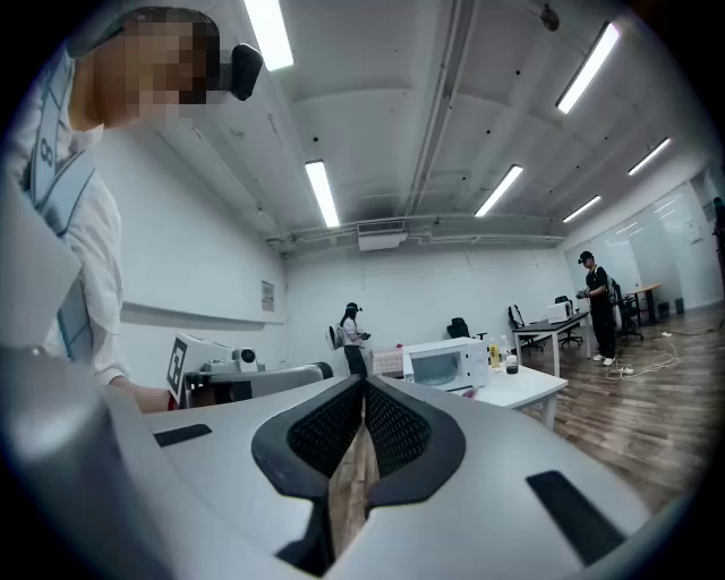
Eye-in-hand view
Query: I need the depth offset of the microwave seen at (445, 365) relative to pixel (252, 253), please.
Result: Approx. -4.8 ft.
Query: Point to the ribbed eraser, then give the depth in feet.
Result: Not in this picture.
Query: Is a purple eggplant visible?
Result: No.
